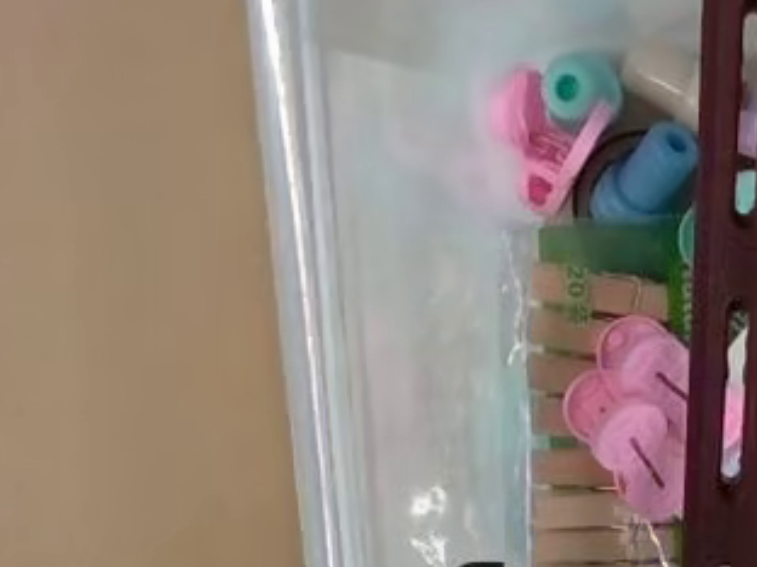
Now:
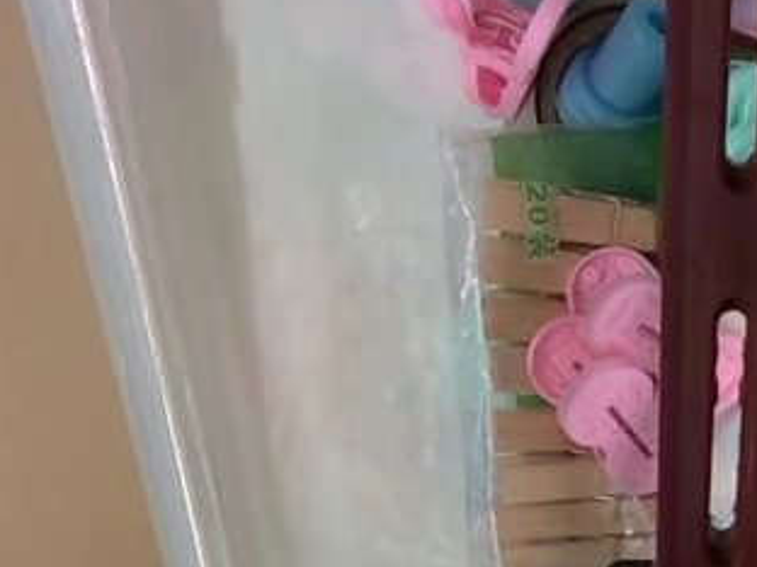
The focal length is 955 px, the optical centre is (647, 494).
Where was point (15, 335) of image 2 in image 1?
[111, 402]
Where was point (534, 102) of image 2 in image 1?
[572, 204]
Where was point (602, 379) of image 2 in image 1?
[626, 414]
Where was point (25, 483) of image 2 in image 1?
[102, 534]
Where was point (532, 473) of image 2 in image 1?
[562, 503]
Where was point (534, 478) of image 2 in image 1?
[564, 507]
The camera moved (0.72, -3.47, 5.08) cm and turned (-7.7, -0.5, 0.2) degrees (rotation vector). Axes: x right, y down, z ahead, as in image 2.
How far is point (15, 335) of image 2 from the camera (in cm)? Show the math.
In image 1: (111, 402)
Lens distortion: too large to triangulate
Estimated depth: about 36.1 cm
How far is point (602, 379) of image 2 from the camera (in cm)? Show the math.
In image 1: (626, 414)
Lens distortion: small
With the camera's turn undone = (626, 414) rotated by (7.7, 0.5, -0.2) degrees = (633, 283)
Parallax in y = 283 - 379 = -96 px
Pixels from centre = 283 - 494 = -211 px
Depth = (focal length * move down - pixels from centre * move ahead) / parallax = (955 * (-3.47) - (-211) * 5.08) / (-96) = (-3313.85 - (-1071.88)) / (-96) = -2241.97 / (-96) = 23.4 cm
